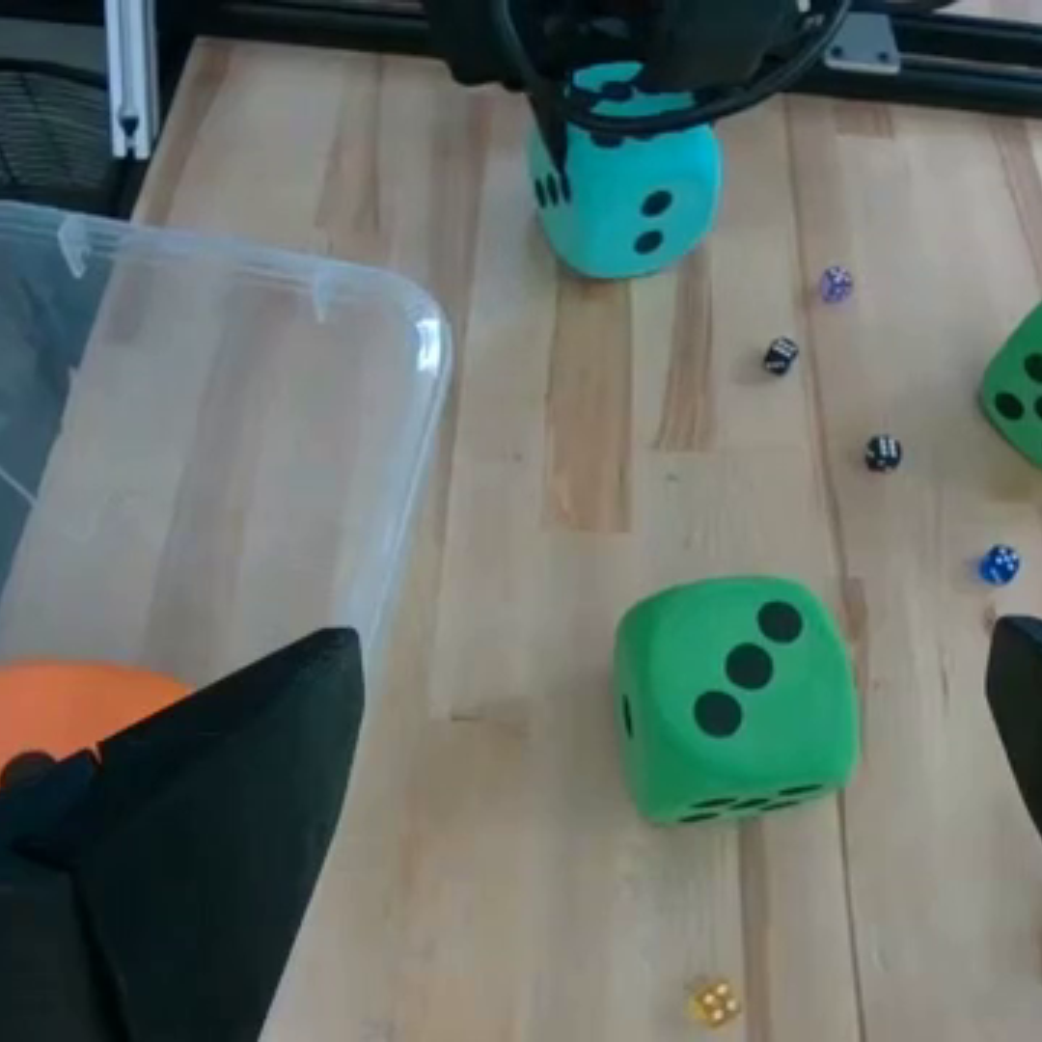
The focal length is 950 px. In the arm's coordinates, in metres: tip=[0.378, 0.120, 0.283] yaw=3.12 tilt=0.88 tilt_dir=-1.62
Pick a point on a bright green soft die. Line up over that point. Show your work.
Bright green soft die: pixel (733, 655)
Where the gripper would land: (603, 943)
Gap right in the image ~ 0.043 m
Gap up in the image ~ 0.088 m
Image right, in the arm's axes = (cos(yaw), sin(yaw)) = (cos(3.12), sin(3.12)) = (-1.000, 0.022)
Image up, in the arm's axes = (-sin(yaw), cos(yaw)) = (-0.022, -1.000)
Move = gap right * image right + gap up * image up = 0.043 * (-1.000, 0.022) + 0.088 * (-0.022, -1.000) = (-0.045, -0.087) m
New position = tip + move = (0.378, 0.120) + (-0.045, -0.087) = (0.333, 0.033) m
Distance to move = sqrt((-0.045)**2 + (-0.087)**2) = 0.098 m
Lined up before the move (within 0.02 m)? 0.098 >= 0.02, so no
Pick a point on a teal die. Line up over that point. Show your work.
Teal die: pixel (629, 206)
Where the gripper would land: (603, 943)
Gap right in the image ~ 0.007 m
Gap up in the image ~ 0.331 m
Image right, in the arm's axes = (cos(yaw), sin(yaw)) = (cos(3.12), sin(3.12)) = (-1.000, 0.022)
Image up, in the arm's axes = (-sin(yaw), cos(yaw)) = (-0.022, -1.000)
Move = gap right * image right + gap up * image up = 0.007 * (-1.000, 0.022) + 0.331 * (-0.022, -1.000) = (-0.014, -0.331) m
New position = tip + move = (0.378, 0.120) + (-0.014, -0.331) = (0.364, -0.211) m
Distance to move = sqrt((-0.014)**2 + (-0.331)**2) = 0.331 m
Lined up before the move (within 0.02 m)? 0.331 >= 0.02, so no
